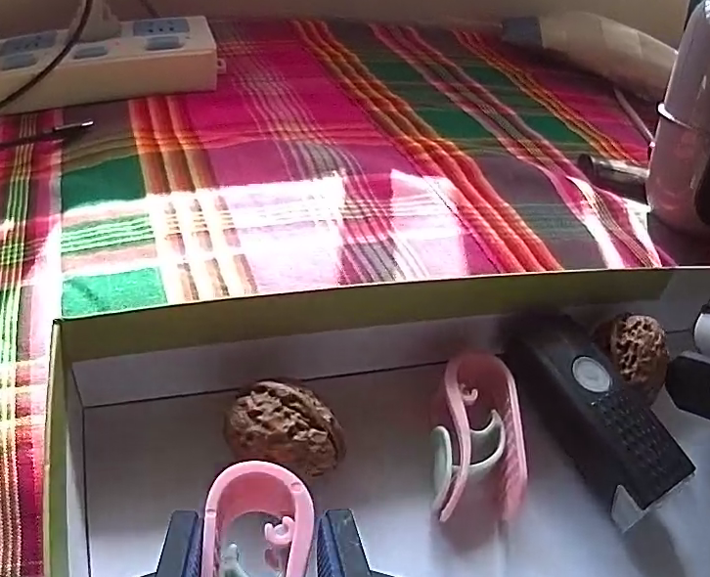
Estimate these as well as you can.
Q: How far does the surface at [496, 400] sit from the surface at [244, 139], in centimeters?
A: 18.2 cm
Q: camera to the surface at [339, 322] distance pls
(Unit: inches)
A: 6.4 in
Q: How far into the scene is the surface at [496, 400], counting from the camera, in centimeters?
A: 16.4 cm
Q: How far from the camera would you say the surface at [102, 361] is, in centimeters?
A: 14.6 cm
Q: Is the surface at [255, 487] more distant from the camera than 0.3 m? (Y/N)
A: N
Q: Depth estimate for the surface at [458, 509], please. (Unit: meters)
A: 0.151 m
